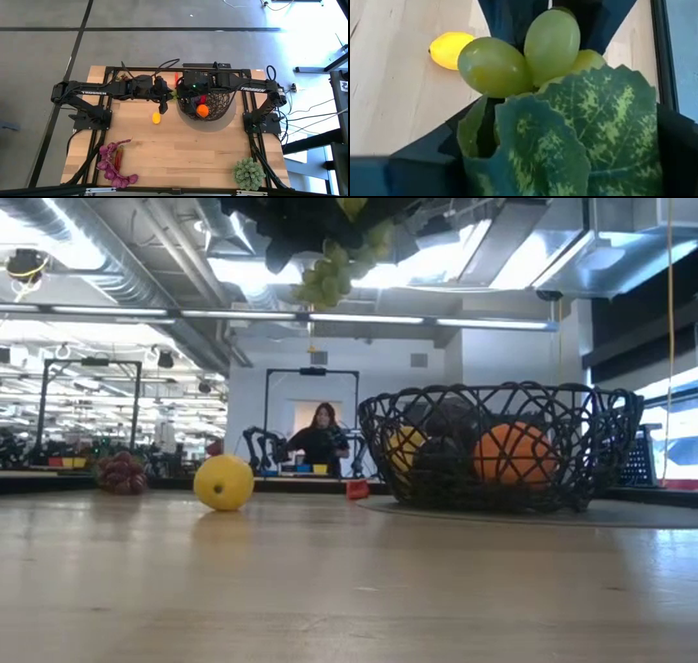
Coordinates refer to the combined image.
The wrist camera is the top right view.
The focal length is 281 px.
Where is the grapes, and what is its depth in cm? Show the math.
Position in the image: (548, 45)
Opposite edges: (523, 55), (580, 35)
Size in the image = sqrt((580 - 523)**2 + (55 - 35)**2) = 60 px
Real size ~ 2.1 cm
Distance = focal length * real size / size in the image = 281 * 2.1 / 60 = 9.8 cm
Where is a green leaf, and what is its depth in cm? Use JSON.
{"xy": [571, 129], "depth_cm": 6.9}
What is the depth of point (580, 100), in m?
0.074
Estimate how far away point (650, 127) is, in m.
0.074
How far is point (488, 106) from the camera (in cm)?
9.1
